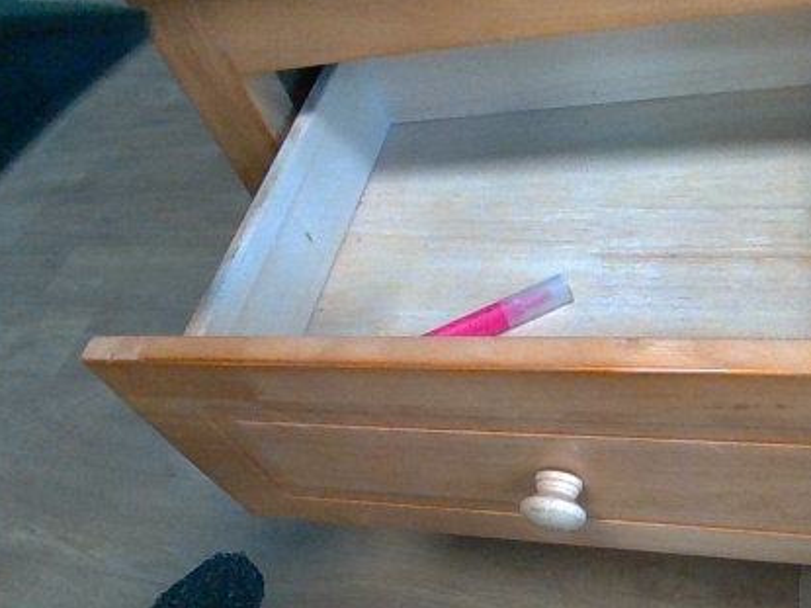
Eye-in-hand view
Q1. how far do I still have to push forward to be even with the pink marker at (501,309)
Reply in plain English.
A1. 29 cm or so.

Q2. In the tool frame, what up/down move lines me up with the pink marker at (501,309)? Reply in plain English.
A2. Shift 9 cm down.

